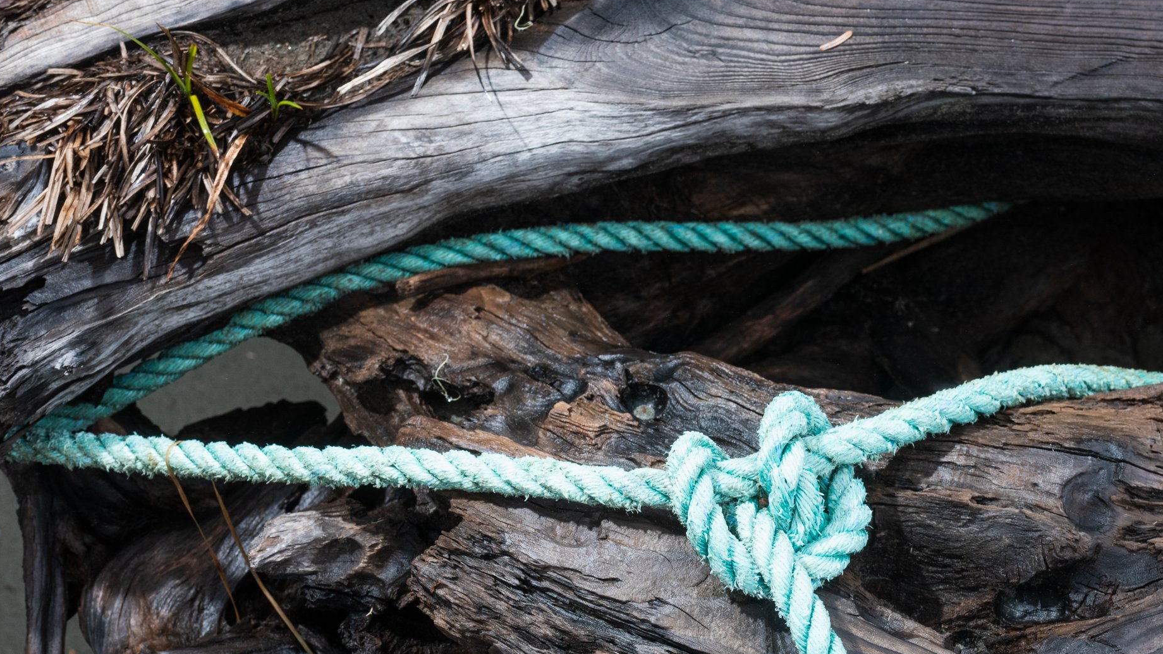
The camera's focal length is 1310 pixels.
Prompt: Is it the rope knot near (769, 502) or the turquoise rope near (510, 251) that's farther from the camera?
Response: Between the rope knot near (769, 502) and the turquoise rope near (510, 251), the greater distance from the camera belongs to the turquoise rope.

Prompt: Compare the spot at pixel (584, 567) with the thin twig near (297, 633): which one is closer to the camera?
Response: Of the spot at pixel (584, 567) and the thin twig near (297, 633), the camera is closer to the spot at pixel (584, 567).

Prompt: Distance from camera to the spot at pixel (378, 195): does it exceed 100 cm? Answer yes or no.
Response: No.

